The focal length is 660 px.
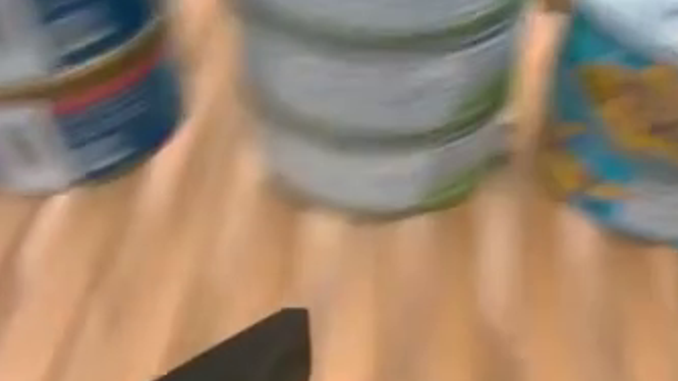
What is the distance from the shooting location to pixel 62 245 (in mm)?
205

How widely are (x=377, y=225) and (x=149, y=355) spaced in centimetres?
7.3

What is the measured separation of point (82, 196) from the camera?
0.711 feet

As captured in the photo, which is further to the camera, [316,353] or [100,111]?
[100,111]

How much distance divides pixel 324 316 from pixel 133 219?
68mm

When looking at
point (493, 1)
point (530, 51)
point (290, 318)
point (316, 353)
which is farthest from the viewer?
point (530, 51)

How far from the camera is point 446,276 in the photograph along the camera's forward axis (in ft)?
0.62

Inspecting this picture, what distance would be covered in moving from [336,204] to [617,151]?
0.08 meters

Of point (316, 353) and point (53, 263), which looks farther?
point (53, 263)

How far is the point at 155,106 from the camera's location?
21.7cm

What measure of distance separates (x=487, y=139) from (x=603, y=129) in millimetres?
35

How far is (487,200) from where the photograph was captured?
0.21 m

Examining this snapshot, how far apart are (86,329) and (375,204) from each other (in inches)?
3.34

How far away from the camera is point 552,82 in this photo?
0.628ft

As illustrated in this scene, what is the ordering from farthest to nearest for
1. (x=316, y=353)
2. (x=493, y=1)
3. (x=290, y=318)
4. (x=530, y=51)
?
(x=530, y=51) → (x=316, y=353) → (x=493, y=1) → (x=290, y=318)

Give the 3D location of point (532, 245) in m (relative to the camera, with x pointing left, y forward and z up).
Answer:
(-0.059, 0.194, -0.017)

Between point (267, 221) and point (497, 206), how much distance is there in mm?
72

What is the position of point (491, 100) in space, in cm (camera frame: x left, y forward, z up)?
(-4.3, 18.2, 2.5)

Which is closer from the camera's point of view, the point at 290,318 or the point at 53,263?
the point at 290,318

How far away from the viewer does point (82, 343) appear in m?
0.18

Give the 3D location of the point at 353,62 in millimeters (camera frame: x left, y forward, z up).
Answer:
(-4, 162, 31)

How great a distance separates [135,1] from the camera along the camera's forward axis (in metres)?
0.19

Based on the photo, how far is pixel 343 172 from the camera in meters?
0.19
